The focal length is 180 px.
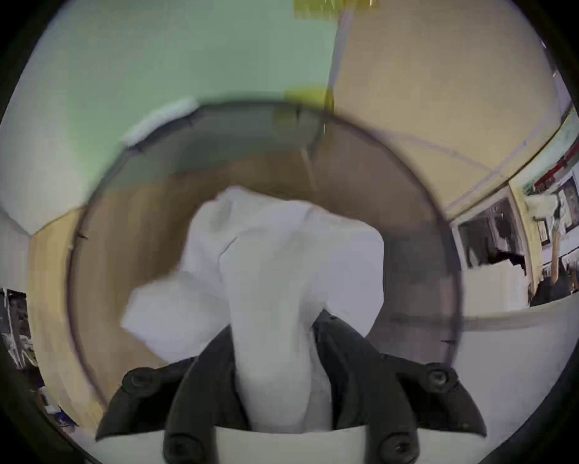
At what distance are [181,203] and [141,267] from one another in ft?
0.450

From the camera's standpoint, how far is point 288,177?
0.304 meters

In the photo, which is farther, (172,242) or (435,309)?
(172,242)

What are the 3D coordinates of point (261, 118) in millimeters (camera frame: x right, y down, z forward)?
(-46, -182, 249)

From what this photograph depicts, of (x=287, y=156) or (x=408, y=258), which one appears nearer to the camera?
(x=408, y=258)

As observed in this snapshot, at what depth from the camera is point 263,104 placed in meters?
0.227

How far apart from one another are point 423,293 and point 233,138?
1.129 feet

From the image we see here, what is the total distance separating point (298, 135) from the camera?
0.291m

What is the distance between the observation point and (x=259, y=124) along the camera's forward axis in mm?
258

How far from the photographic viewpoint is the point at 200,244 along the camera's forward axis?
112mm

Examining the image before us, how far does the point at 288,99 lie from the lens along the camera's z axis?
8.86 inches

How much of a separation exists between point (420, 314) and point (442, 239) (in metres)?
0.076

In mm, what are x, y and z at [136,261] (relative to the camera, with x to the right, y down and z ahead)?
(-271, 53, 238)

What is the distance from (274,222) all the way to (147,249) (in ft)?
0.910

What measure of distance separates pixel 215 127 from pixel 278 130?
0.106 meters

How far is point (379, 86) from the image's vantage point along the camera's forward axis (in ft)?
0.683

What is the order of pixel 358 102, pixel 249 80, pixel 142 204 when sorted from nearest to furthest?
1. pixel 249 80
2. pixel 358 102
3. pixel 142 204

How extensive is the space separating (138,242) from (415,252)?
1.360 feet

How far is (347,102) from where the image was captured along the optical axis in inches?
8.99

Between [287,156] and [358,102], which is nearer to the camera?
[358,102]

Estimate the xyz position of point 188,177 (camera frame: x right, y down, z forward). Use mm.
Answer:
(-192, -104, 296)

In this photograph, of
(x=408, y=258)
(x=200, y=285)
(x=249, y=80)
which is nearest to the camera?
(x=200, y=285)

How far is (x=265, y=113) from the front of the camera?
24.1cm
